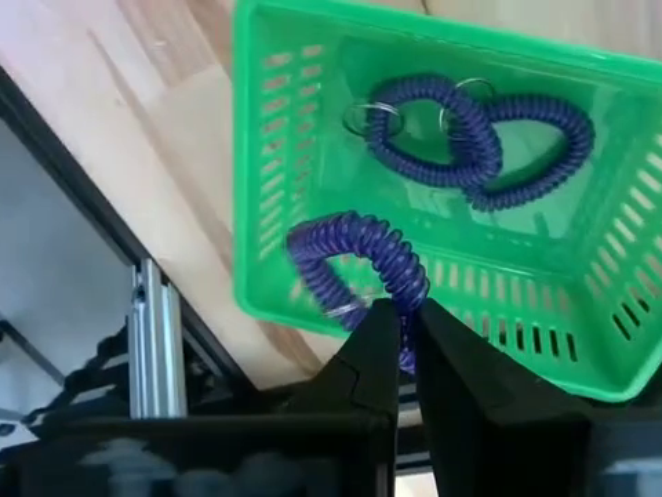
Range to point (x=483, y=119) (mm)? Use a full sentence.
Point (x=483, y=119) is at a depth of 159 mm.
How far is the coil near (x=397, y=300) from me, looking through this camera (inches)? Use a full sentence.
The estimated depth of the coil near (x=397, y=300) from the camera is 4.0 in.
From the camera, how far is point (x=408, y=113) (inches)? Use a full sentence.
Point (x=408, y=113) appears at a camera distance of 6.9 in.
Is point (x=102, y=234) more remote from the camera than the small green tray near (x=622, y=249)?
yes
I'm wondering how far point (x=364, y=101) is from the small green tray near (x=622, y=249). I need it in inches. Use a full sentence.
The Euclidean distance from the small green tray near (x=622, y=249) to point (x=364, y=101) measures 4.6 in.
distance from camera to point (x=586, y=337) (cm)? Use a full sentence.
The depth of point (x=586, y=337) is 17.2 cm.
